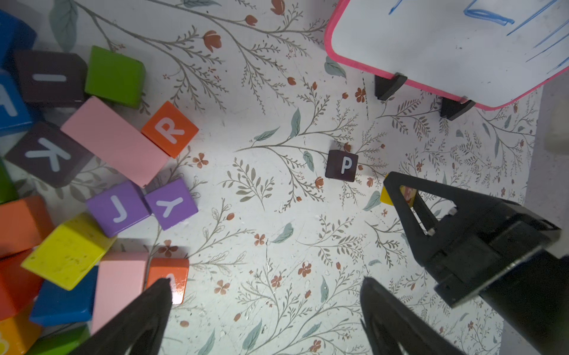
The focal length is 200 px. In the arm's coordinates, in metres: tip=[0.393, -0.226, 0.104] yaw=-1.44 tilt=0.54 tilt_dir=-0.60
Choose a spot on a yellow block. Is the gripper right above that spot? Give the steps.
Yellow block: pixel (76, 245)
Where the gripper would land: (231, 224)
Offset right in the image ≈ -0.103 m
Offset up in the image ≈ 0.007 m (measured parallel to the ground, though from here the point appears below the landing spot)
Image right, in the arm's axes = (cos(yaw), sin(yaw)) = (cos(-1.44), sin(-1.44)) = (0.130, -0.991)
Image up, in the arm's axes = (-sin(yaw), cos(yaw)) = (0.991, 0.130)
Move = offset right × image right + offset up × image up = -0.103 × (0.130, -0.991) + 0.007 × (0.991, 0.130) = (-0.006, 0.103) m
New position = tip + move = (0.393, -0.226) + (-0.006, 0.103) = (0.387, -0.123) m
Distance to move = √((-0.006)² + 0.103²) = 0.103 m
Lined up (within 0.02 m)? 0.103 ≥ 0.02, so no
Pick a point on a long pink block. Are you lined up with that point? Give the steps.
Long pink block: pixel (99, 130)
Where the gripper would land: (231, 224)
Offset right in the image ≈ -0.091 m
Offset up in the image ≈ 0.077 m
Image right, in the arm's axes = (cos(yaw), sin(yaw)) = (cos(-1.44), sin(-1.44)) = (0.130, -0.991)
Image up, in the arm's axes = (-sin(yaw), cos(yaw)) = (0.991, 0.130)
Move = offset right × image right + offset up × image up = -0.091 × (0.130, -0.991) + 0.077 × (0.991, 0.130) = (0.064, 0.100) m
New position = tip + move = (0.393, -0.226) + (0.064, 0.100) = (0.457, -0.126) m
Distance to move = √(0.064² + 0.100²) = 0.119 m
Lined up (within 0.02 m)? 0.119 ≥ 0.02, so no
